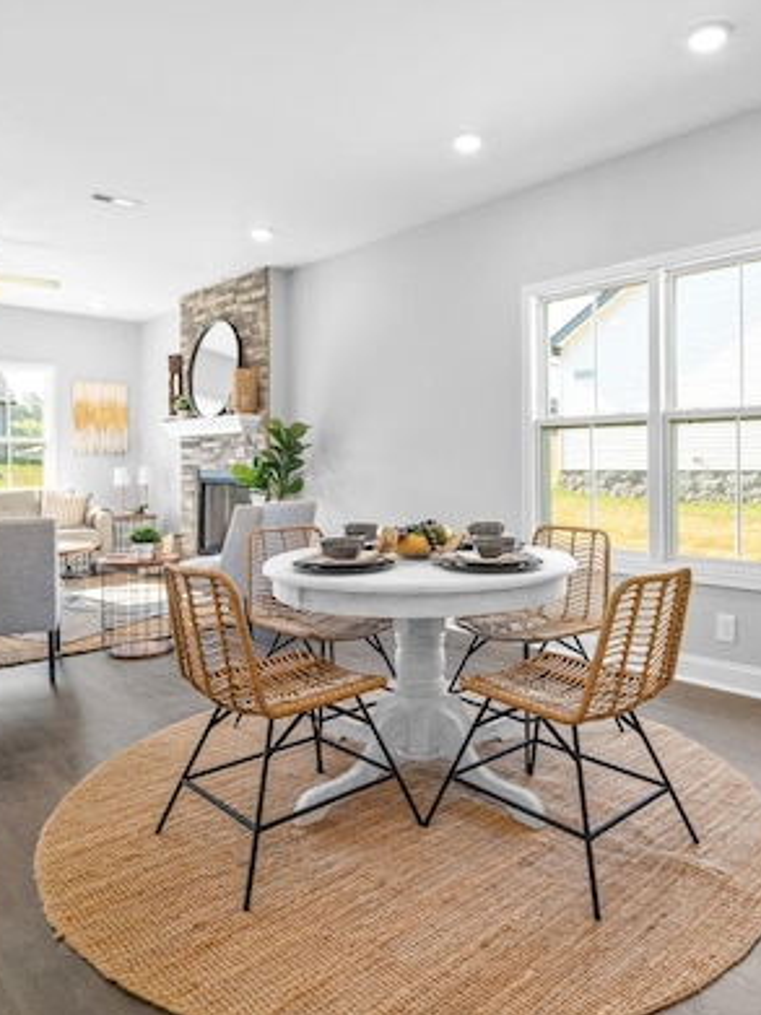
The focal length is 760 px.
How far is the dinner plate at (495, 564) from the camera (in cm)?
246.1
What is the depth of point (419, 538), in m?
2.818
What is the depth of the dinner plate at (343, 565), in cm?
246.7
